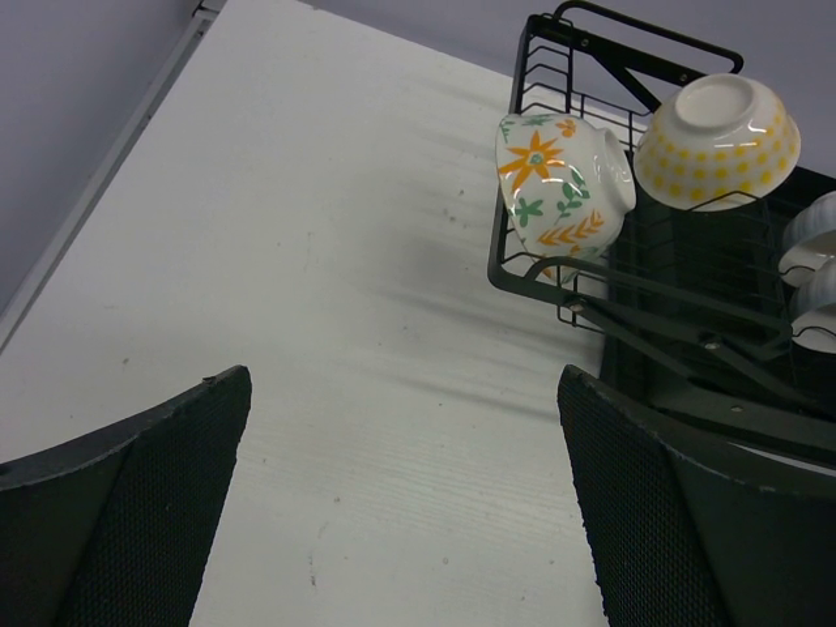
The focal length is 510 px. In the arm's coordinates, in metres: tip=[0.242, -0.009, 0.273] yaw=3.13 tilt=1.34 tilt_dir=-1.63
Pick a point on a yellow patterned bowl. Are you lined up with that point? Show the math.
Yellow patterned bowl: pixel (724, 137)
Going straight down, the gripper lands at: (331, 515)
Error right in the image ≈ 0.246 m
Error up in the image ≈ 0.239 m
Image right, in the arm's axes = (cos(yaw), sin(yaw)) = (cos(3.13), sin(3.13)) = (-1.000, 0.012)
Image up, in the arm's axes = (-sin(yaw), cos(yaw)) = (-0.012, -1.000)
Move = error right × image right + error up × image up = 0.246 × (-1.000, 0.012) + 0.239 × (-0.012, -1.000) = (-0.249, -0.236) m
Goal = tip + move = (0.242, -0.009) + (-0.249, -0.236) = (-0.007, -0.245) m
Distance to move = √((-0.249)² + (-0.236)²) = 0.343 m
Lined up (within 0.02 m)? 0.343 ≥ 0.02, so no
